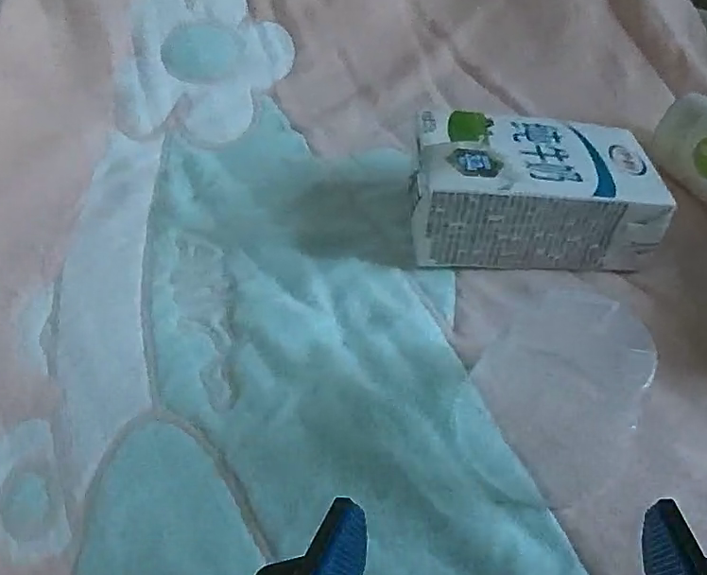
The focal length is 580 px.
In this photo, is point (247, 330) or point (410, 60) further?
point (410, 60)

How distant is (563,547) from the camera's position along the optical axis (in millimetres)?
160

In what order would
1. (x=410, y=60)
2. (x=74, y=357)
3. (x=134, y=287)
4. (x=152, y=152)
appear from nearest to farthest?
(x=74, y=357)
(x=134, y=287)
(x=152, y=152)
(x=410, y=60)

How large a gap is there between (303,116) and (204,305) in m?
0.134

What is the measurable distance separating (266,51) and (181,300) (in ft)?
0.504

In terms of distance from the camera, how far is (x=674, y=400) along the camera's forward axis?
19.7cm

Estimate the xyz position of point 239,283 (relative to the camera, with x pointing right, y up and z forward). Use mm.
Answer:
(-47, 2, 236)

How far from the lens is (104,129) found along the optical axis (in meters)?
0.276

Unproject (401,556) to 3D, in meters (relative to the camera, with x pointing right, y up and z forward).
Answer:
(0.012, -0.080, 0.161)

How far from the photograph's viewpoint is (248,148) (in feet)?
0.972

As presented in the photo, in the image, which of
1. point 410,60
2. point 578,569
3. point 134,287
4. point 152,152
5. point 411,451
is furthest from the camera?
point 410,60

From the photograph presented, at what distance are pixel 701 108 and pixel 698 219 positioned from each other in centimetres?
6.4

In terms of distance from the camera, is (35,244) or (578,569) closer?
(578,569)

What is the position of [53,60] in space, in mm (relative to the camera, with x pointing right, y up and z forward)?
(-153, 112, 244)

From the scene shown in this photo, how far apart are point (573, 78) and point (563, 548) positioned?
281mm

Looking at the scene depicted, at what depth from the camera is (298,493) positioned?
0.175 metres

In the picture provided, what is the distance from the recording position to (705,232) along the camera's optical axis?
0.877ft

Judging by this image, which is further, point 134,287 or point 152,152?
point 152,152

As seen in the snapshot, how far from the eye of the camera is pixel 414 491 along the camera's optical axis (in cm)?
17.5

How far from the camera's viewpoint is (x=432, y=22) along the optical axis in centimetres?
32.9

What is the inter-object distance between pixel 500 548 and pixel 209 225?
7.17 inches

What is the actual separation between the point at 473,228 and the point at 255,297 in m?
0.090

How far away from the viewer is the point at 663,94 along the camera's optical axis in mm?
326
